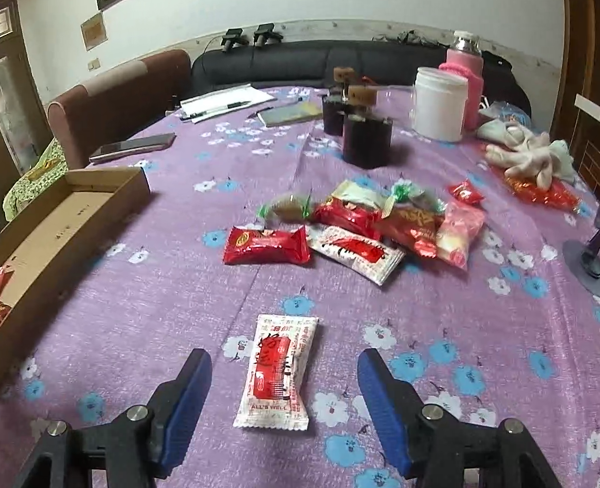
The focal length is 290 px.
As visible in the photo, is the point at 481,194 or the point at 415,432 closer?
the point at 415,432

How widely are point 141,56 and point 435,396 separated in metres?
2.489

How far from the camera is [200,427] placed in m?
0.132

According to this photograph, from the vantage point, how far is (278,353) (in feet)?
0.502

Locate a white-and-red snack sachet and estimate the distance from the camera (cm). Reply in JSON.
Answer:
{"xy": [276, 371], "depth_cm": 14.5}

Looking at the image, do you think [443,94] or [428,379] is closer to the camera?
[428,379]

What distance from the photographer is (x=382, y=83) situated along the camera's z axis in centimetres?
124.7

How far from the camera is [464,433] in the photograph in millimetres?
61

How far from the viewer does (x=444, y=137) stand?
0.394 m

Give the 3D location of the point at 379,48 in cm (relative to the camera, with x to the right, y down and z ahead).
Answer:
(40.3, -99.1, 120.3)

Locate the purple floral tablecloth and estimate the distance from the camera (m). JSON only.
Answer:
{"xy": [502, 384], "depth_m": 0.137}

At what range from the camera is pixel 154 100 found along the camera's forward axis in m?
1.419

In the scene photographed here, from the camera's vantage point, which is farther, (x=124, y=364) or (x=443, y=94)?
(x=443, y=94)

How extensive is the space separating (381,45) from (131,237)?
4.925 feet

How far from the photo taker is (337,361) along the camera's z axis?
163mm

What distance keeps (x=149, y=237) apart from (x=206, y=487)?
230 millimetres

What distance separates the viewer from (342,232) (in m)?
0.246

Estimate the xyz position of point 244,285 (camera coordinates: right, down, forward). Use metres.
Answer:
(-0.041, 0.030, 0.212)

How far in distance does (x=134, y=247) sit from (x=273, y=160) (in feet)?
0.643
